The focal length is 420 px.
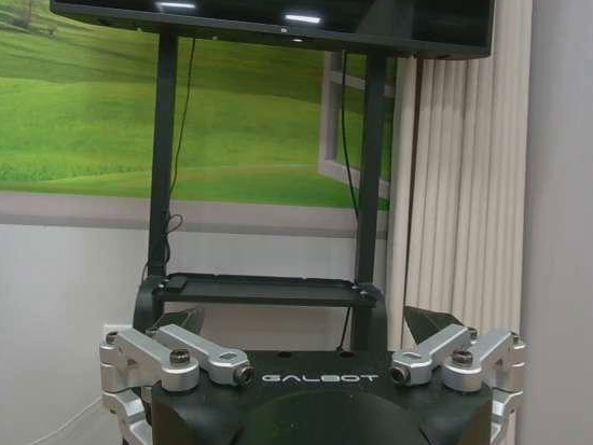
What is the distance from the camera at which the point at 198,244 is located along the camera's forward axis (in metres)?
1.155

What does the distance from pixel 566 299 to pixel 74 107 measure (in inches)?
52.79

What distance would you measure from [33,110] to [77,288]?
0.476 meters

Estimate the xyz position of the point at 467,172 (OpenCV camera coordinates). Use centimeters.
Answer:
(45.3, -13.2, 112.9)

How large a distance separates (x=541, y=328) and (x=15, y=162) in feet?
4.728

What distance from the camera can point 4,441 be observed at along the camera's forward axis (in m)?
1.087

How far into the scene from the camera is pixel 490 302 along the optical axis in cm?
115.4

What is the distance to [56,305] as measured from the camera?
1.093 m

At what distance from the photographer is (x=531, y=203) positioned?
1.179 meters

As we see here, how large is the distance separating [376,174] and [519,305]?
0.543 metres

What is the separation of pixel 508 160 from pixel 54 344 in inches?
51.57

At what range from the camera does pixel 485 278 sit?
3.771ft

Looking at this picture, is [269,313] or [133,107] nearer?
[133,107]

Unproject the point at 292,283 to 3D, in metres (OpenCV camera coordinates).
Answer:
(-0.011, 0.155, 1.071)

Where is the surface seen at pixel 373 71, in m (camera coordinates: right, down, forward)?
(0.195, -0.385, 1.072)

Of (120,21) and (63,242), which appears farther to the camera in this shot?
(63,242)

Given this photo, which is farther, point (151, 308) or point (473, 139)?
point (473, 139)

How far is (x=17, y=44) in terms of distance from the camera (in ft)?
3.421

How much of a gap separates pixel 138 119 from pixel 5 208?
41.0cm

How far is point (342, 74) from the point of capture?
3.940ft

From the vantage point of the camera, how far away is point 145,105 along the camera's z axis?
1107 millimetres
